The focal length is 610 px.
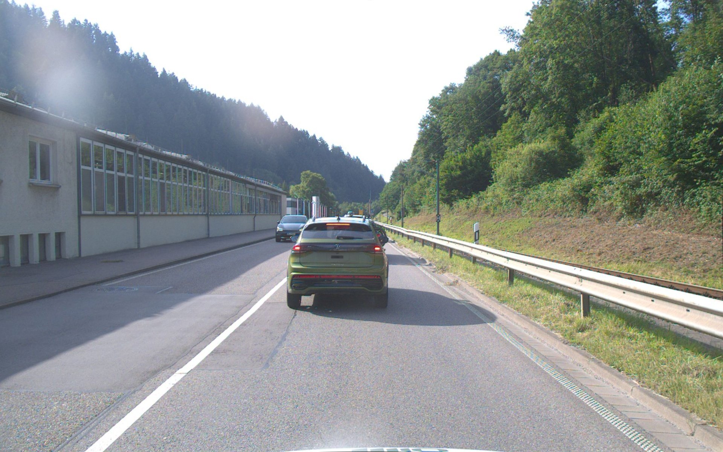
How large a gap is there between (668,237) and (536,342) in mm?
21557

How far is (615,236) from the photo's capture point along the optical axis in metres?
29.5

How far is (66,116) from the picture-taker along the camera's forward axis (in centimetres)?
1974

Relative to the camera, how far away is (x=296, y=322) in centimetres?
897

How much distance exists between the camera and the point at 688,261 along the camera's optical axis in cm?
2188

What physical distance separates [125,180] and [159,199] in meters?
4.09

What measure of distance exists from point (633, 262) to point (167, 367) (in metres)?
22.3

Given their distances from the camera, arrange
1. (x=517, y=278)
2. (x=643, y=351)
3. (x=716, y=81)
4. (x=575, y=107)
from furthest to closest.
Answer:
(x=575, y=107), (x=716, y=81), (x=517, y=278), (x=643, y=351)

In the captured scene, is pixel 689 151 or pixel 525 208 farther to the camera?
pixel 525 208

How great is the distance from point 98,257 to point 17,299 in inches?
389

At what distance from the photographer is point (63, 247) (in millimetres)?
18844

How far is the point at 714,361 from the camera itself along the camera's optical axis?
18.8 ft

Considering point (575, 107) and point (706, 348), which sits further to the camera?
point (575, 107)

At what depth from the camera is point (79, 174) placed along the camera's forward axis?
19.7m

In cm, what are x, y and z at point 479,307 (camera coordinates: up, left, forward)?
(-140, -194, 1048)

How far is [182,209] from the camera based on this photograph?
3162cm

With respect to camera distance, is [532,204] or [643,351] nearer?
[643,351]

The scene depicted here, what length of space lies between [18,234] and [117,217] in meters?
6.68

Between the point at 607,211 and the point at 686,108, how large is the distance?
325 inches

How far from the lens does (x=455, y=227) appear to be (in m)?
71.2

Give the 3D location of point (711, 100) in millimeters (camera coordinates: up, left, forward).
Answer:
(5180, -15327, 27048)

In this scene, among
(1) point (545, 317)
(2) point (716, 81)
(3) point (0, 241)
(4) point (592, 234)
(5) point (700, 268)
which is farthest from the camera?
(4) point (592, 234)

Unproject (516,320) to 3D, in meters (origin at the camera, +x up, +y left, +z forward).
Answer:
(-1.42, -2.28, 9.29)
